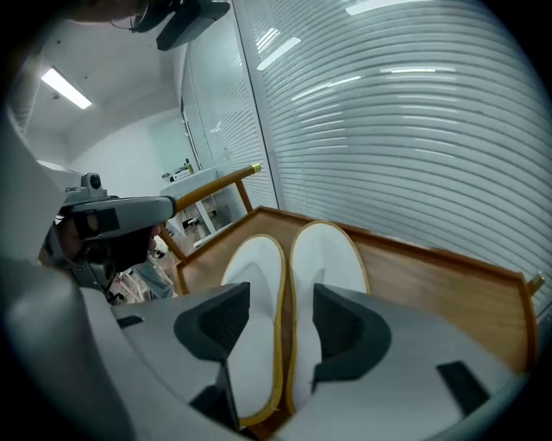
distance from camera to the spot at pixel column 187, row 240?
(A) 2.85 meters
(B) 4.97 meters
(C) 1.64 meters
C
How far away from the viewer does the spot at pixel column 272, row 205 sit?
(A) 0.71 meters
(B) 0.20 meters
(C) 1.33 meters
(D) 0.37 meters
A
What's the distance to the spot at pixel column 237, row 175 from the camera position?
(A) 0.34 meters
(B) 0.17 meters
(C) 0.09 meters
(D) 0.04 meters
A
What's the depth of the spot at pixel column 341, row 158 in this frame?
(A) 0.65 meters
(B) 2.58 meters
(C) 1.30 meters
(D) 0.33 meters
D
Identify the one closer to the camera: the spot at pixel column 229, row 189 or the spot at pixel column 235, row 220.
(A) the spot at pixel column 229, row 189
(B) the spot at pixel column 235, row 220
A
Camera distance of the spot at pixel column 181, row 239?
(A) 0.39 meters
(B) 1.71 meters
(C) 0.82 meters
B
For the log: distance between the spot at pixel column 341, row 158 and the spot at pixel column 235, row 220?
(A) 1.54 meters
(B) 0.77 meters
A
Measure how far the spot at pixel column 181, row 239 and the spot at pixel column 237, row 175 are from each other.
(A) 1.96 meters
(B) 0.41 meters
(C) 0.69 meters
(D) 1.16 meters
A
